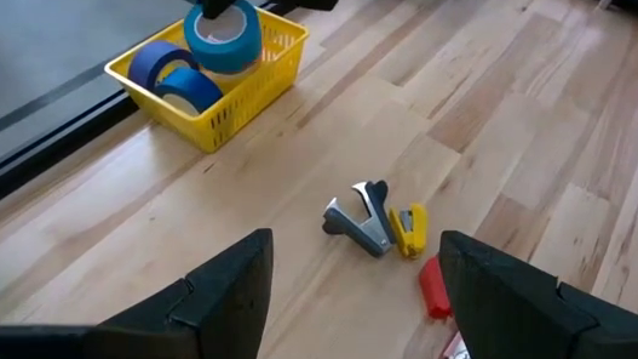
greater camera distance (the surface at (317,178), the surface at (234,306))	The surface at (317,178).
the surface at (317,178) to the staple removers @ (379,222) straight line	2.8 inches.
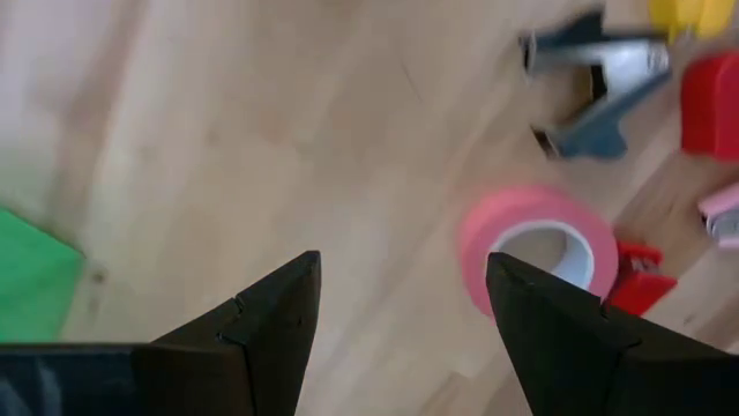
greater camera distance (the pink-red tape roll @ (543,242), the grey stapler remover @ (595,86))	The pink-red tape roll.
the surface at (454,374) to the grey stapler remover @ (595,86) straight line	6.0 inches.
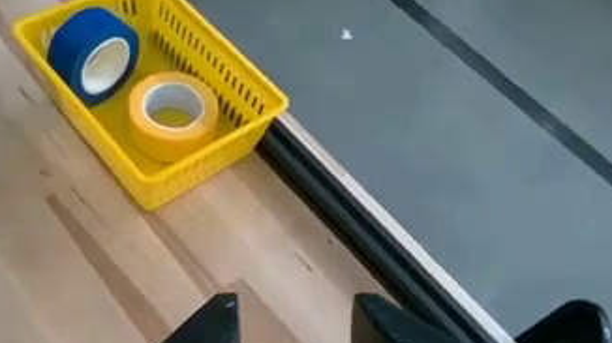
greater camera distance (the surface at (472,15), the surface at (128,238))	The surface at (472,15).
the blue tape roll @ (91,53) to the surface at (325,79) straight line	55.7 inches.
